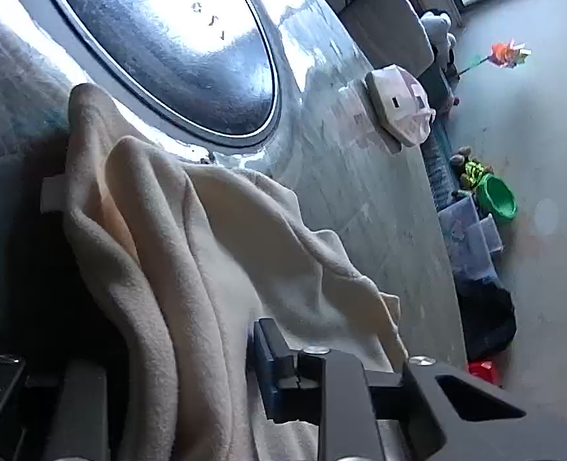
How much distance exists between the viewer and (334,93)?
49.1 centimetres

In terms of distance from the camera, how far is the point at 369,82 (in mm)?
653

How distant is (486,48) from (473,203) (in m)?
1.319

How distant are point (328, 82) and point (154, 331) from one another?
0.425m

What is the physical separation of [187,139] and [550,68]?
3.085 metres

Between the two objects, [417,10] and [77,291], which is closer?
[77,291]

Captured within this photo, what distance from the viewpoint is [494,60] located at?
2571 millimetres

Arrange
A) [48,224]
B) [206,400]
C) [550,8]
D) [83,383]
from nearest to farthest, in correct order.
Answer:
[83,383] < [206,400] < [48,224] < [550,8]

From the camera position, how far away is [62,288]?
14.1cm

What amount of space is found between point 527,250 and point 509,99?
99.0cm

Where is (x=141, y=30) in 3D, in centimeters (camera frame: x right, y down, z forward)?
(-7.2, -10.5, 23.2)

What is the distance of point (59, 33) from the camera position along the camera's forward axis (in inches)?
7.00

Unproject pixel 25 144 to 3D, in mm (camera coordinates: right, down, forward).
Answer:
(-86, -29, 145)

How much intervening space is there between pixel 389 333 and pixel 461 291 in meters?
2.070

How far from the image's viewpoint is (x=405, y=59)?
89.94 inches

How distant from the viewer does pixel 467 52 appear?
300.8cm

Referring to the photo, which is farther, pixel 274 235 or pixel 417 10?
pixel 417 10

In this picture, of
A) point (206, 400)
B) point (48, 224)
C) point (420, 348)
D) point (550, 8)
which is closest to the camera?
point (206, 400)

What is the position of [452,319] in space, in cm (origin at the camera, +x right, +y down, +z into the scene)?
(23.6, 12.2, 63.8)

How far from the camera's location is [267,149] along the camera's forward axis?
0.307 metres

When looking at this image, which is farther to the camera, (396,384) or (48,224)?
(48,224)

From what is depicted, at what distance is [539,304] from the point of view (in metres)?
2.165

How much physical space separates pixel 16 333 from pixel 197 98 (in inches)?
6.82
